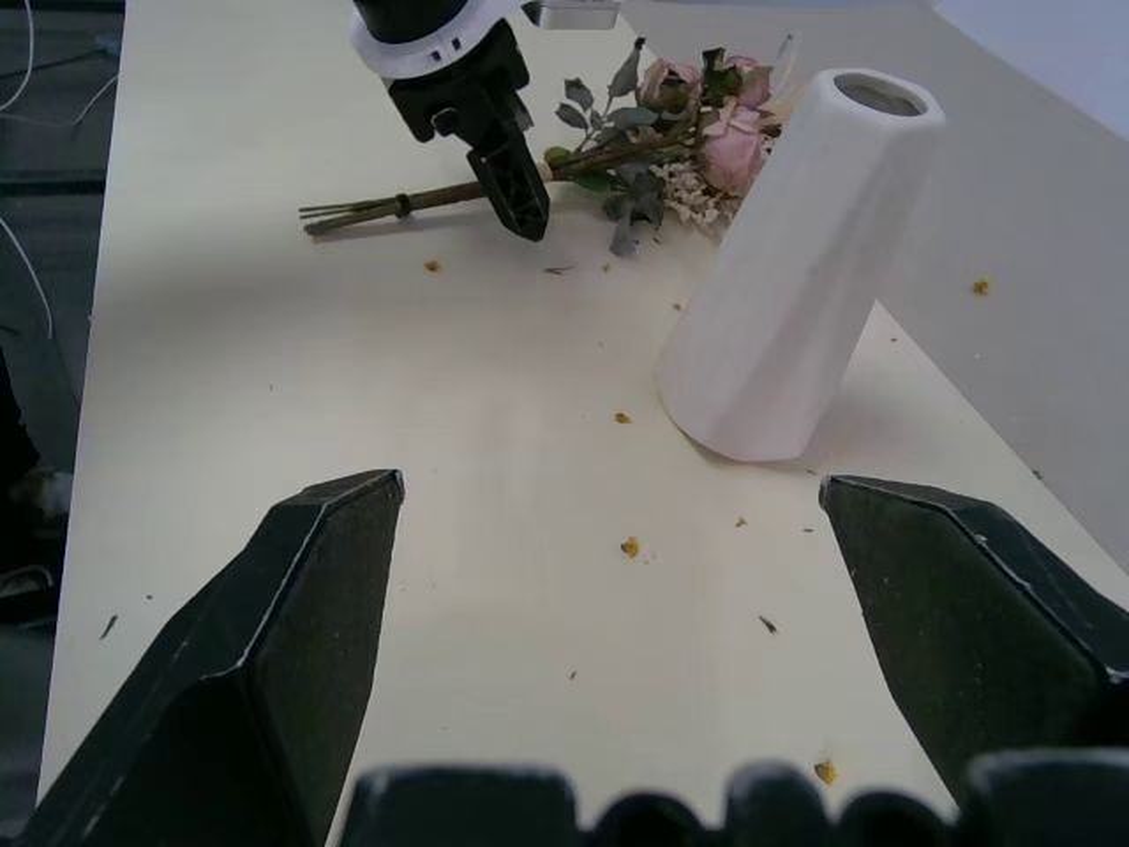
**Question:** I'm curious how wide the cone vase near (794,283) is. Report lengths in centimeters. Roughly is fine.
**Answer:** 6 centimeters

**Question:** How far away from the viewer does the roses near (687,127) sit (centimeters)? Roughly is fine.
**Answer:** 41 centimeters

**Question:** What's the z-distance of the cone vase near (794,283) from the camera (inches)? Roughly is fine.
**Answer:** 10 inches

